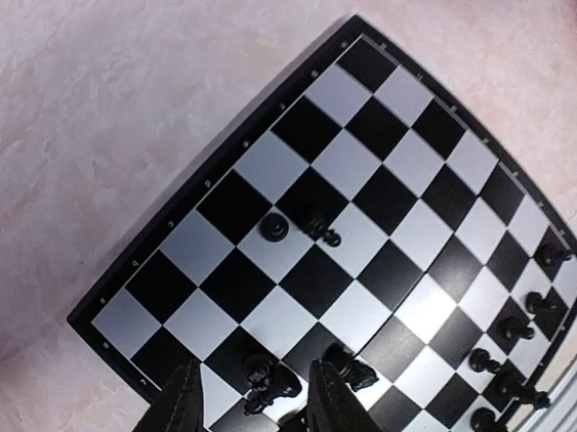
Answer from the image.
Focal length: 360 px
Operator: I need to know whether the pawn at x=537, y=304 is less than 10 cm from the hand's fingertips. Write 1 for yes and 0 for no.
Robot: 0
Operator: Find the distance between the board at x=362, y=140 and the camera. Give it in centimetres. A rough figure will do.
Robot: 21
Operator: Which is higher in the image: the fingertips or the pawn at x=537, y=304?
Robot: the pawn at x=537, y=304
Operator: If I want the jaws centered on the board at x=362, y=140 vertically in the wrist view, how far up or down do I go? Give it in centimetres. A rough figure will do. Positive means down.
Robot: -3
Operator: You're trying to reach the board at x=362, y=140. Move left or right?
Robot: right
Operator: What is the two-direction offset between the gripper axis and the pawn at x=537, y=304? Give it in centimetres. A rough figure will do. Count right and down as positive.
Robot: [19, 6]
